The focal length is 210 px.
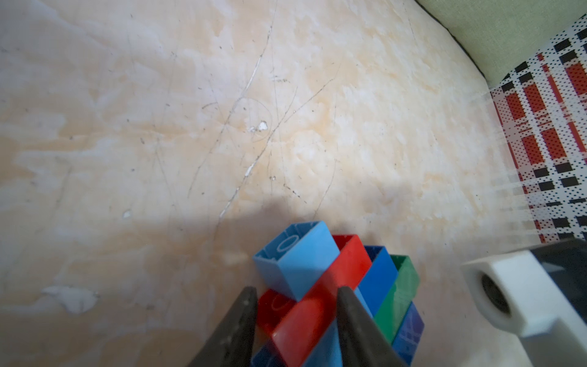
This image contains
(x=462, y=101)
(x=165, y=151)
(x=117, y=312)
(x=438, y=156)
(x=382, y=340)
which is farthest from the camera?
(x=462, y=101)

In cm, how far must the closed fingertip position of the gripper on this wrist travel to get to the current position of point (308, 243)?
2.4

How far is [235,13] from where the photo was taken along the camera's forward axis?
0.15 meters

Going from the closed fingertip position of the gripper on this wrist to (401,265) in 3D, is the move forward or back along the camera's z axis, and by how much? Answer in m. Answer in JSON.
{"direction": "forward", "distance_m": 0.043}

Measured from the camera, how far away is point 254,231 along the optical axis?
122 millimetres

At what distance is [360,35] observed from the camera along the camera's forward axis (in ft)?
0.80

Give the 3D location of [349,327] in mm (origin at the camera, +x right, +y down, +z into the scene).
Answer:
(19, 50, 75)

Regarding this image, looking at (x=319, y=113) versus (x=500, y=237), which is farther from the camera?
(x=500, y=237)

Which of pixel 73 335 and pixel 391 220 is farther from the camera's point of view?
pixel 391 220

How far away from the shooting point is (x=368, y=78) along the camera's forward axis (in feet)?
0.75

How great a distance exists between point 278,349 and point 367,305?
5.4 cm

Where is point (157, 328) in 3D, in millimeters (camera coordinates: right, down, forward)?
(-61, 60, 90)

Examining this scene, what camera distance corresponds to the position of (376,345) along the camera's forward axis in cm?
6.1

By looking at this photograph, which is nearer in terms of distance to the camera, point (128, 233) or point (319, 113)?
point (128, 233)

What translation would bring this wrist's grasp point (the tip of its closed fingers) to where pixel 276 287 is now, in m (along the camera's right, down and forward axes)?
(-0.010, 0.000, 0.010)

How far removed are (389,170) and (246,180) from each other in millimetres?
150

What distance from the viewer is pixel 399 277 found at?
133mm

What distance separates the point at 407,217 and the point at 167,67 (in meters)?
0.22

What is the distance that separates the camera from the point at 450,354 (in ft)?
0.62

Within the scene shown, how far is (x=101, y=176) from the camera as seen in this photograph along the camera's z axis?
9.2cm

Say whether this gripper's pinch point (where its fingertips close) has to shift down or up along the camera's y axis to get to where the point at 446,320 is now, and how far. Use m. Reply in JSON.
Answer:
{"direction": "down", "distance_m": 0.074}

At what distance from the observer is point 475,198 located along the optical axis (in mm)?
306

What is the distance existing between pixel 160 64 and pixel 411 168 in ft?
0.79

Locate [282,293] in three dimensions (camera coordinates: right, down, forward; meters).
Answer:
(-0.007, 0.052, 0.102)

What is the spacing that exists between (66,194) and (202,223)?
0.05 m

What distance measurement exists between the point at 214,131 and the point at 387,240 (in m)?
0.16

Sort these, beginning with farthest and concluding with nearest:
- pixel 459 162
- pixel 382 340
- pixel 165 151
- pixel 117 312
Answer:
pixel 459 162 > pixel 165 151 > pixel 117 312 > pixel 382 340
